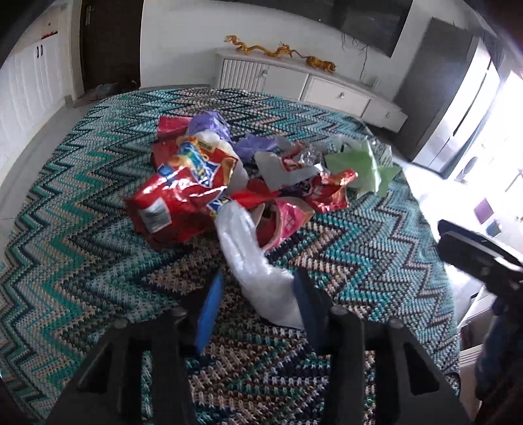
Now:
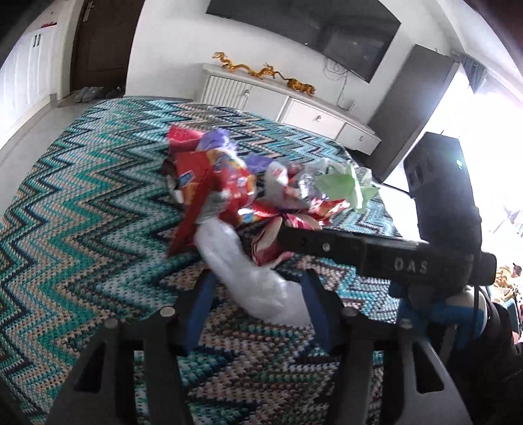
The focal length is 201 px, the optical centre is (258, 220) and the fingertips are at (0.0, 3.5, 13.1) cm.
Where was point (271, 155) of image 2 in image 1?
[277, 134]
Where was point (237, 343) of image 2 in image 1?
[213, 348]
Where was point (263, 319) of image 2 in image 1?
[247, 323]
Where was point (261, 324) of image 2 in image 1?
[243, 329]
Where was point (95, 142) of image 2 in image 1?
[93, 142]
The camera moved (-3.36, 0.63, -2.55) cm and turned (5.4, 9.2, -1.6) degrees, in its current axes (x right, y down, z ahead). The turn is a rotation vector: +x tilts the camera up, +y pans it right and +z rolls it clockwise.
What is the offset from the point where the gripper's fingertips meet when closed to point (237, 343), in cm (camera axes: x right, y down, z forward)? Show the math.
Match in image 1: (213, 348)
Lens distortion: too large to triangulate
Estimated depth ≈ 12.1 cm
Right of the camera ≈ -1.5 cm
Down from the camera ≈ 8.6 cm
From the fingertips = (right, down, depth) − fingertips = (-1.5, 8.6, 12.1) − (0.0, 3.5, 13.1) = (-1.5, 5.1, -1.0) cm
Between the fingers? no
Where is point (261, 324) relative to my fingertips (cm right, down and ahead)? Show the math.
Match in image 1: (243, 329)
Lens distortion: large, but it has little effect on this depth
Corrected for the turn = (243, 329) rotated by (-5.4, -9.2, 1.6) degrees = (204, 357)
Shift in x = 204 − 261 = -57 px
Pixels from centre = 204 − 258 = -54 px
Depth = (focal length × move right − pixels from centre × move ahead) ÷ shift = (201 × (-3.36) − (-54) × (-2.55)) ÷ (-57) = (-675.36 − 137.7) ÷ (-57) = -813.06 ÷ (-57) = 14.3 cm
Right of the camera ≈ 0.2 cm
Down from the camera ≈ 8.2 cm
From the fingertips = (right, down, depth) − fingertips = (0.2, 8.2, 14.3) − (0.0, 3.5, 13.1) = (0.2, 4.7, 1.2) cm
Between the fingers? no
